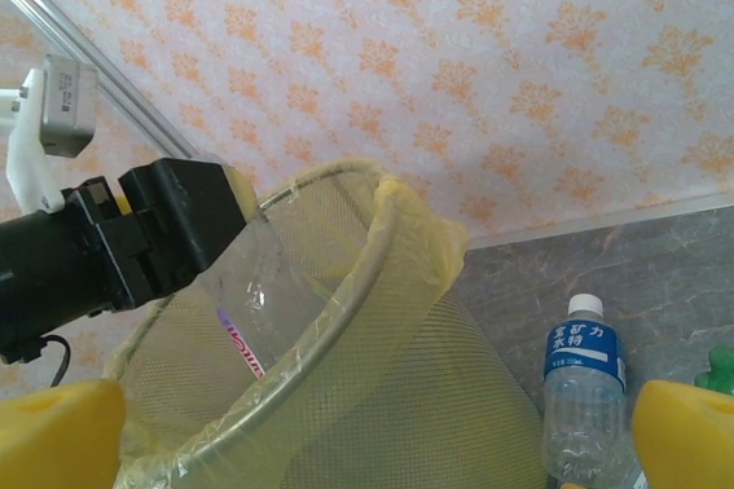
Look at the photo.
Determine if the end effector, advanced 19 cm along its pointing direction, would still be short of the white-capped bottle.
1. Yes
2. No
1
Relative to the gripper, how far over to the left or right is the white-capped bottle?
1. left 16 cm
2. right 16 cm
2
